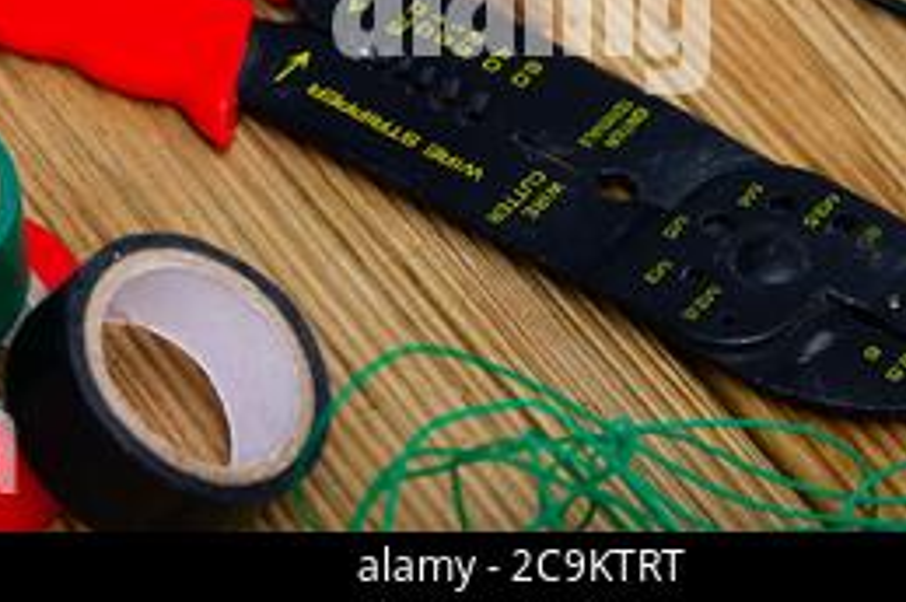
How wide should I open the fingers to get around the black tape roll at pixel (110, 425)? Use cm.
about 5.0 cm
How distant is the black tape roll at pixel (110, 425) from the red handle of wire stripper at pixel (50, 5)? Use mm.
about 109 mm
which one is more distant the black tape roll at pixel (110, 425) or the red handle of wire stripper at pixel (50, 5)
the red handle of wire stripper
